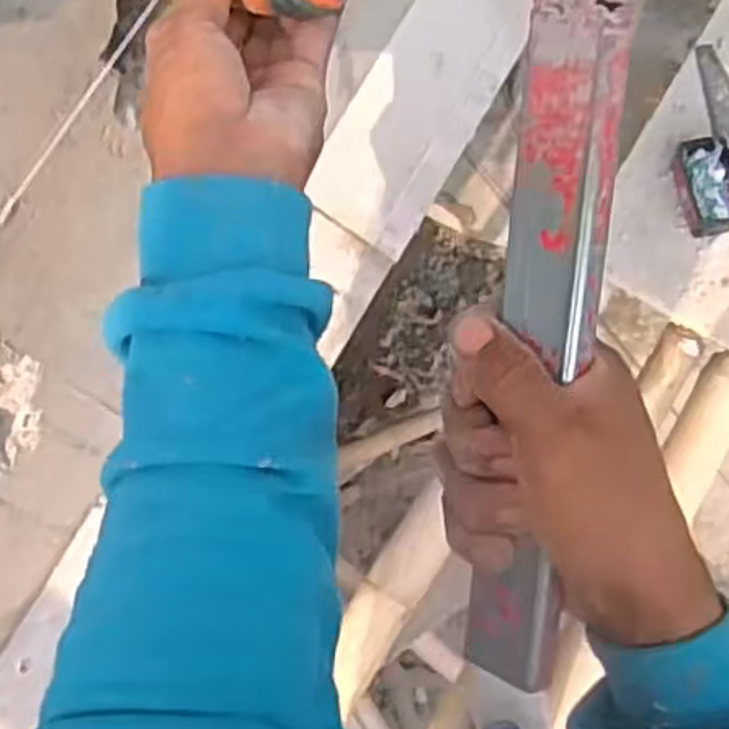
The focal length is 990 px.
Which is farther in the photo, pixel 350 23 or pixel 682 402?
pixel 682 402

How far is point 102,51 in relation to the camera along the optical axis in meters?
0.471

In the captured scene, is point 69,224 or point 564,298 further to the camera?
point 69,224

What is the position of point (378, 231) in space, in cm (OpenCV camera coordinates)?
(1.2, -10.5, 77.6)

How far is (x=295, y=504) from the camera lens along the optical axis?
1.150 feet

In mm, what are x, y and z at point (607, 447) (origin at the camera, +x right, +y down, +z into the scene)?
(79, 27, 318)

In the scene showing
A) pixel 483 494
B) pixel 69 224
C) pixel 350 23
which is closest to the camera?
pixel 483 494

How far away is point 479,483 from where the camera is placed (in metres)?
0.344

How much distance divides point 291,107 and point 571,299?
0.457 feet

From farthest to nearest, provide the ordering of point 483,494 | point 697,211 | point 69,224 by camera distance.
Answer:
point 697,211 → point 69,224 → point 483,494

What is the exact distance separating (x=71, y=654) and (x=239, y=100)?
8.09 inches

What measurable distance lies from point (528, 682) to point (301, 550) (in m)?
0.094

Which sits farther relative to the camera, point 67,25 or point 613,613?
point 67,25

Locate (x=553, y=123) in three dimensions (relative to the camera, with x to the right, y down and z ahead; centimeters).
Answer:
(6.3, -8.0, 32.2)

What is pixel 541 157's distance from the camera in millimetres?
327

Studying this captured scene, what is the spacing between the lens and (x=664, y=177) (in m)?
1.439

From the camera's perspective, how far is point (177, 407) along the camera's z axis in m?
0.343

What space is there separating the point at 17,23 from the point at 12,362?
0.191m

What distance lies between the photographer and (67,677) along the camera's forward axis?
0.336 metres

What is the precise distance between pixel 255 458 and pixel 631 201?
4.013 feet

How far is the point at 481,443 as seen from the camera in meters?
0.340

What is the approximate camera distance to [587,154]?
0.315 meters

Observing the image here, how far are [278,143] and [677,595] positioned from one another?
0.215 meters
